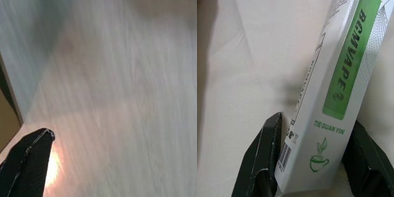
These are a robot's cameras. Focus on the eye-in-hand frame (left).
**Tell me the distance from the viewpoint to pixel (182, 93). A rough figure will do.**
64 centimetres

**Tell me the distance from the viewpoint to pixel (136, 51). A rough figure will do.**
62 centimetres

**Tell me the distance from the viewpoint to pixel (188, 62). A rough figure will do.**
61 centimetres

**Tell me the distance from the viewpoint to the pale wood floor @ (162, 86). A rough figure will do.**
64 centimetres

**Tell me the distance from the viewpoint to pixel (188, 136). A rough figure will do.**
68 centimetres

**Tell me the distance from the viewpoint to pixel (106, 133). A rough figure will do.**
73 centimetres

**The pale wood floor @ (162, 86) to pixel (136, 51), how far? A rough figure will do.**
11 centimetres

